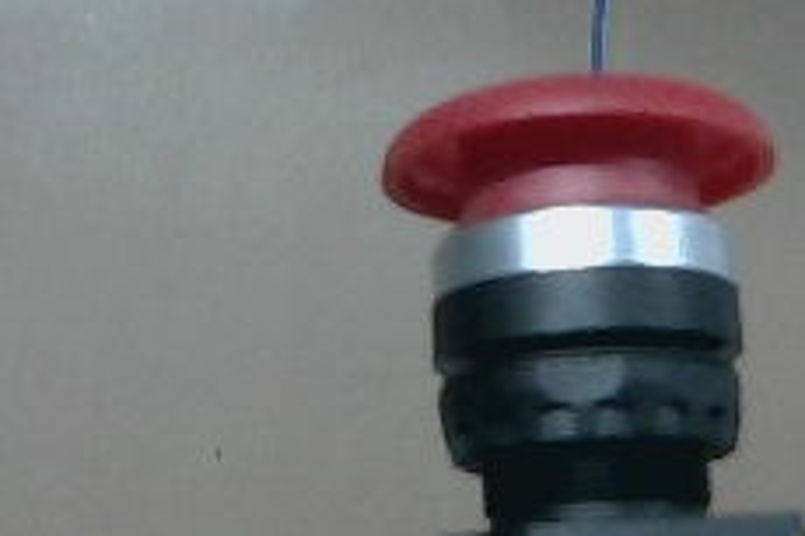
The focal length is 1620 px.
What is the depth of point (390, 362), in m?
0.49
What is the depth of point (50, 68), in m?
0.50
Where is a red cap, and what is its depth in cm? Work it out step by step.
Position in the image: (635, 141)
Endpoints: (388, 153), (769, 135)
Size in the image = √((769 - 388)² + (153 - 135)²) = 381 px
Actual size ≈ 4.1 cm
Distance from the camera = focal length × actual size / size in the image = 1620 × 4.1 / 381 = 17.4 cm
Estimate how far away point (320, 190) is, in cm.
49.7
